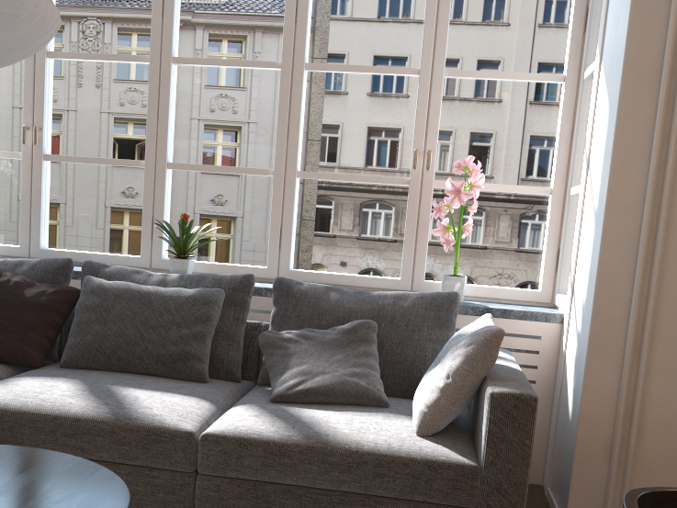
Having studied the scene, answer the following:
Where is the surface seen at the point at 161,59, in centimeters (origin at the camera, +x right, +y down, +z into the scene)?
(-91, -100, 425)

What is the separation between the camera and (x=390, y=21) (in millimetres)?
58490

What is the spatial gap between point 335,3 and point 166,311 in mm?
58653

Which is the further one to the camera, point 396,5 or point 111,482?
point 396,5

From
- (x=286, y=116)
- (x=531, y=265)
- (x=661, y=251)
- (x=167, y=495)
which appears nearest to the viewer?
(x=167, y=495)

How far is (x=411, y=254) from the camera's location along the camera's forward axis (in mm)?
4113

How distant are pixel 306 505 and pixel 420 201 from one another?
1897 millimetres

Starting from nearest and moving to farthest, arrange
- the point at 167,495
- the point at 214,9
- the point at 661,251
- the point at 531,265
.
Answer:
the point at 167,495 → the point at 661,251 → the point at 531,265 → the point at 214,9

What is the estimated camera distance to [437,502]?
2612mm

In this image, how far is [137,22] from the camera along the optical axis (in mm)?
60808

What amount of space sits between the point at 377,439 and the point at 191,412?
0.69 metres

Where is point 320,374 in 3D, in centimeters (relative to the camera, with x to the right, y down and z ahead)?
(-7, 47, 317)

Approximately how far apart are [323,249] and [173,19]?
55586 millimetres

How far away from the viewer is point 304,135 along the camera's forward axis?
5920 centimetres

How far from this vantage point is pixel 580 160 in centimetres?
1334

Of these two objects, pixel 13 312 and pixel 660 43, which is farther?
pixel 13 312

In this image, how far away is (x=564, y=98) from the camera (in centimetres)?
401

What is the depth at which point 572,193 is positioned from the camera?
3.87 metres

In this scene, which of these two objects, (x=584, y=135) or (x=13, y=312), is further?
(x=584, y=135)

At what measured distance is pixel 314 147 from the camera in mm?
59025

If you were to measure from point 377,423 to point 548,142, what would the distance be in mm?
54863

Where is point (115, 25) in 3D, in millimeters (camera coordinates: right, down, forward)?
(-16463, -16759, 61008)

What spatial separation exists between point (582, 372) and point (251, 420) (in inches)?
50.7
